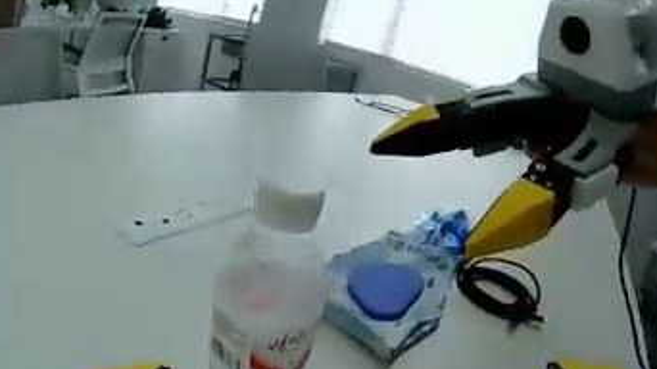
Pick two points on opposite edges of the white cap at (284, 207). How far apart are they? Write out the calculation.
Real size ≈ 3.0 cm
Opposite edges: (256, 202), (320, 214)
Size in pixels = √((320 − 256)² + (214 − 202)²) = 65 px
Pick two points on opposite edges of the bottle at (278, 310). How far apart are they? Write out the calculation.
Real size ≈ 5.8 cm
Opposite edges: (213, 291), (318, 323)
Size in pixels = √((318 − 213)² + (323 − 291)²) = 110 px
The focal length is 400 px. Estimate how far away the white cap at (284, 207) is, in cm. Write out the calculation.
Depth = focal length × real size / size in pixels = 400 × 3.0 / 65 = 18.5 cm
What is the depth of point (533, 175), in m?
0.192
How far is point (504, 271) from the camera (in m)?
0.558
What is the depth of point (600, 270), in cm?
66.0
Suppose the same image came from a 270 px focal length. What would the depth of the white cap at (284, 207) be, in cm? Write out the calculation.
Depth = focal length × real size / size in pixels = 270 × 3.0 / 65 = 12.5 cm
